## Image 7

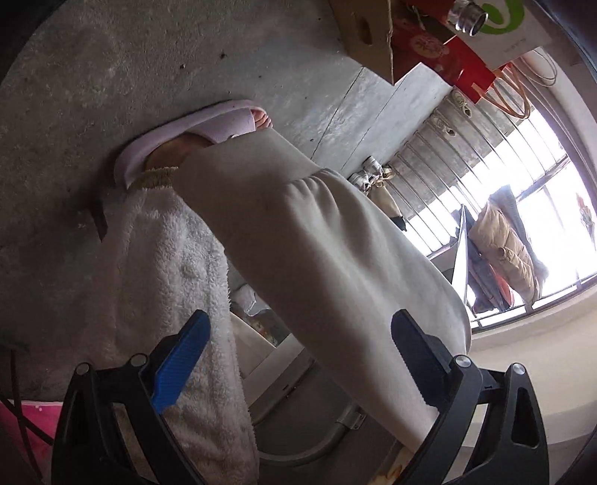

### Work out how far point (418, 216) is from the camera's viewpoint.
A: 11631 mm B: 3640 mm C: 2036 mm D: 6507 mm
C

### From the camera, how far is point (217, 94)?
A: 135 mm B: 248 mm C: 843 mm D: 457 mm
B

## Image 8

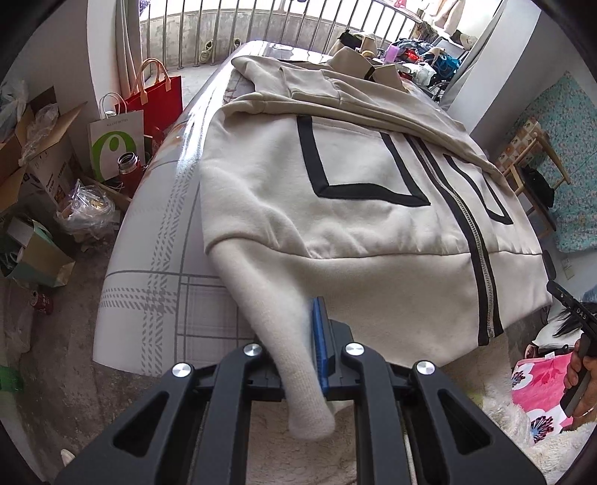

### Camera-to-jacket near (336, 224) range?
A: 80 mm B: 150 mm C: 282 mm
B

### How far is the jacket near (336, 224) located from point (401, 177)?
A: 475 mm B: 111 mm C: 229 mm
B

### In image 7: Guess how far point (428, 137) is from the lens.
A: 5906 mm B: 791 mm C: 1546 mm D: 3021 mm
C

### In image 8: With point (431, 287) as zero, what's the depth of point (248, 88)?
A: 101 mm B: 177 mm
A

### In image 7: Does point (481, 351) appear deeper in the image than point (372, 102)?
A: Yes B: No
A

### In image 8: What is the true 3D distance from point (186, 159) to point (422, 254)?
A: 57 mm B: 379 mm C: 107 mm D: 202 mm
D

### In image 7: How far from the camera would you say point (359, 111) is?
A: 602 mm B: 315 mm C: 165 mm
A

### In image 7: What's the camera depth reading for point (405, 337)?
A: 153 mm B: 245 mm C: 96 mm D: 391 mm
C

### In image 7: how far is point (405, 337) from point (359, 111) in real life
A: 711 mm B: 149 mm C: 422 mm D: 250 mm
A

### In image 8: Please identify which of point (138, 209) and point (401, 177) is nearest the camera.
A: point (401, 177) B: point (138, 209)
B

